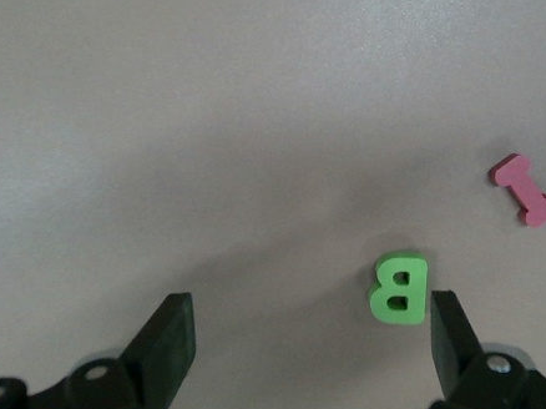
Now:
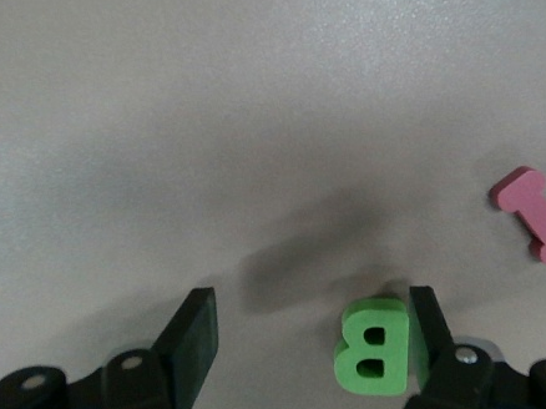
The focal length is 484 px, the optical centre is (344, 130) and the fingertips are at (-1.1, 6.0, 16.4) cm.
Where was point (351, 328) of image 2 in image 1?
[384, 272]
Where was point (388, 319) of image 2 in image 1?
[411, 265]
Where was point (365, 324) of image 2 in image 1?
[394, 269]
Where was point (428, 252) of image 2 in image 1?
[440, 217]
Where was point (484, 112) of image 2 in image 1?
[485, 113]
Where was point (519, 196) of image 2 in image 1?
[510, 175]
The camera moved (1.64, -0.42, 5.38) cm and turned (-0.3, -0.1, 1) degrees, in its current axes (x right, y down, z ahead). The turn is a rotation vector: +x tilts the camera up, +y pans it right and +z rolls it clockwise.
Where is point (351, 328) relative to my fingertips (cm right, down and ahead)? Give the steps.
In image 1: (384, 272)
Lens distortion: small
Without the rotation = (384, 272) rotated by (0.3, 0.1, -1) degrees = (387, 269)
Disparity in y = 269 - 328 = -59 px
Pixels from centre = 269 - 130 = 139 px
Depth = (focal length * move down - pixels from centre * move ahead) / disparity = (484 * (-0.42) - 139 * 5.38) / (-59) = (-203.28 - 747.82) / (-59) = -951.1 / (-59) = 16.1 cm
Right of the camera = (x - centre x) * depth / focal length = (351 - 344) * 16.1 / 484 = 0.2 cm
Down from the camera = (y - centre y) * depth / focal length = (328 - 130) * 16.1 / 484 = 6.6 cm
Offset = (right, down, depth) - fingertips = (0.2, 6.6, 16.1) - (-1.1, 6.0, 16.4) = (1.3, 0.6, -0.3) cm
Between the fingers? yes
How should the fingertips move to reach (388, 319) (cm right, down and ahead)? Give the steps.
In image 1: (411, 265)
Lens distortion: small
Without the rotation = (411, 265) rotated by (0.3, 0.1, -1) degrees = (414, 261)
Disparity in y = 261 - 319 = -58 px
Pixels from centre = 261 - 130 = 131 px
Depth = (focal length * move down - pixels from centre * move ahead) / disparity = (484 * (-0.42) - 131 * 5.38) / (-58) = (-203.28 - 704.78) / (-58) = -908.06 / (-58) = 15.7 cm
Right of the camera = (x - centre x) * depth / focal length = (388 - 344) * 15.7 / 484 = 1.4 cm
Down from the camera = (y - centre y) * depth / focal length = (319 - 130) * 15.7 / 484 = 6.1 cm
Offset = (right, down, depth) - fingertips = (1.4, 6.1, 15.7) - (-1.1, 6.0, 16.4) = (2.5, 0.1, -0.7) cm
Between the fingers? maybe
